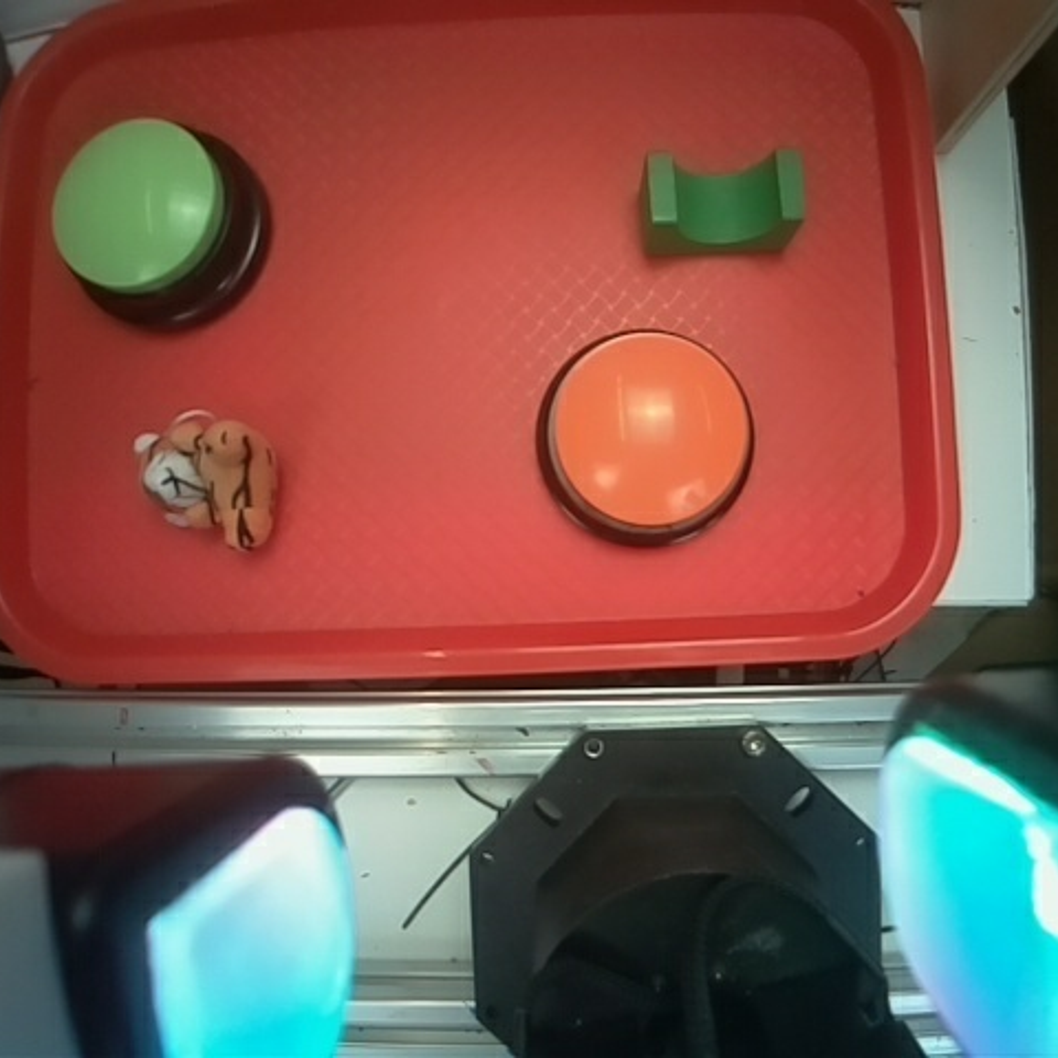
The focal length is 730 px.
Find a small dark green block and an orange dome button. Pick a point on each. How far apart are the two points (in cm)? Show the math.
Small dark green block: at (726, 197), depth ≈ 30.9 cm
Orange dome button: at (651, 430), depth ≈ 29.9 cm
Offset across the image ≈ 10.8 cm
Depth offset = 30.9 - 29.9 = 1.0 cm
Straight-line distance = √(offset across the image² + depth offset²) = √(10.8² + 1.0²) = 10.8 cm
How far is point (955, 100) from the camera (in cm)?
29.6
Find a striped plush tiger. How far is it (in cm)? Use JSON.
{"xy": [212, 477], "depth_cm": 29.8}
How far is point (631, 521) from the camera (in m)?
0.30
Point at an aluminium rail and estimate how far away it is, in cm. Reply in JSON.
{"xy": [391, 715], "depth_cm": 31.6}
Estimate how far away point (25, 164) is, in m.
0.31
